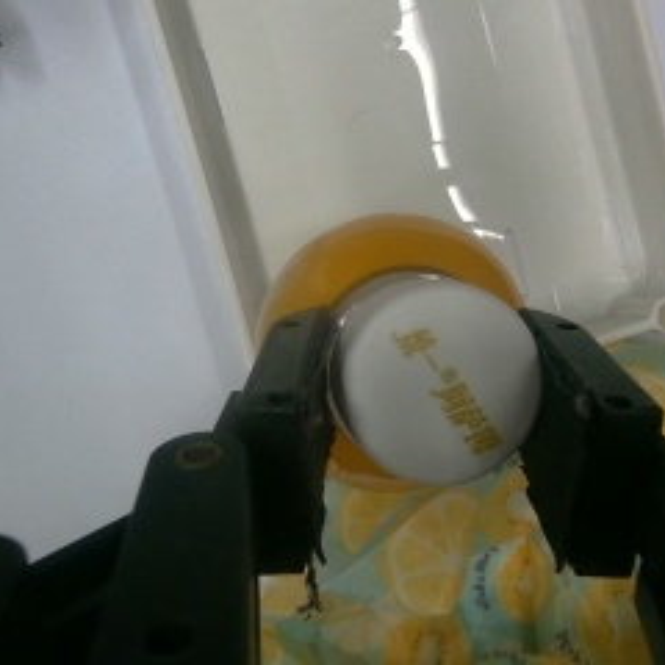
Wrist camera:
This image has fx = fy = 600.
If the gripper fingers can only open to 1 cm, is the white cap at (433,364) too wide to fit between them? Write 1 for yes and 0 for no. 1
Vertically in the image, from the cloth at (447,591) to the white cap at (433,364): up or down? Up.
Would a robot that picked up the cloth at (447,591) and carried it to the white cap at (433,364) need to move it farther from the camera or closer to the camera? Closer.
